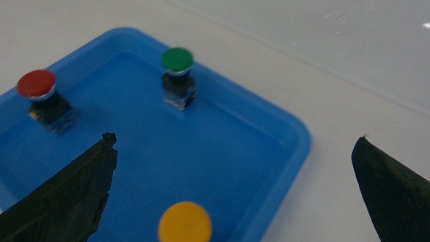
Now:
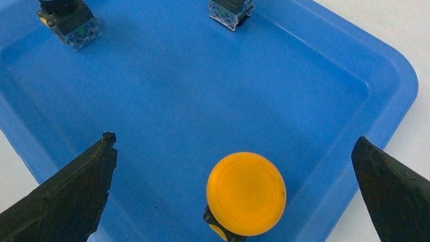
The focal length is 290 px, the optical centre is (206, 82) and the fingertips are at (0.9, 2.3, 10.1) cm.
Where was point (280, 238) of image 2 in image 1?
out of view
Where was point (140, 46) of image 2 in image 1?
[109, 127]
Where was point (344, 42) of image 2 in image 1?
[263, 113]
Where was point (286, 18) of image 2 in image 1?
[221, 97]
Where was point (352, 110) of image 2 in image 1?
[272, 164]
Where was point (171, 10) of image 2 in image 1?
[133, 96]
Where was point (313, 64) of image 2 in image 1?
[243, 131]
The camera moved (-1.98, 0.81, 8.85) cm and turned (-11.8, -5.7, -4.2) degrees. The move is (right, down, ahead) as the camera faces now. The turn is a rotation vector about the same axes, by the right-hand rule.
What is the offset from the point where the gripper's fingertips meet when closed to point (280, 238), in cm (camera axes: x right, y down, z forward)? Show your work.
In image 1: out of view, so can't triangulate
Depth: about 17.3 cm
Right of the camera = (x - centre x) * depth / focal length = (280 - 206) * 17.3 / 290 = 4.4 cm
Down from the camera = (y - centre y) * depth / focal length = (238 - 82) * 17.3 / 290 = 9.3 cm
From the fingertips = (right, down, depth) - fingertips = (4.4, 9.3, 17.3) - (0.9, 2.3, 10.1) = (3.5, 7.0, 7.2) cm
Between the fingers? no
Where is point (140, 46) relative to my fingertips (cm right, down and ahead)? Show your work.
In image 1: (109, 127)
Lens distortion: small
Without the rotation = (109, 127) rotated by (11.8, 5.7, 4.2) degrees = (140, 61)
Shift in y = 61 - 46 = 15 px
Pixels from centre = 61 - 82 = -21 px
Depth = (focal length * move down - pixels from centre * move ahead) / shift = (290 * 0.81 - (-21) * 8.85) / 15 = (234.9 - (-185.85)) / 15 = 420.75 / 15 = 28.1 cm
Right of the camera = (x - centre x) * depth / focal length = (140 - 206) * 28.1 / 290 = -6.4 cm
Down from the camera = (y - centre y) * depth / focal length = (46 - 82) * 28.1 / 290 = -3.5 cm
From the fingertips = (right, down, depth) - fingertips = (-6.4, -3.5, 28.1) - (0.9, 2.3, 10.1) = (-7.3, -5.8, 18.0) cm
Between the fingers? no
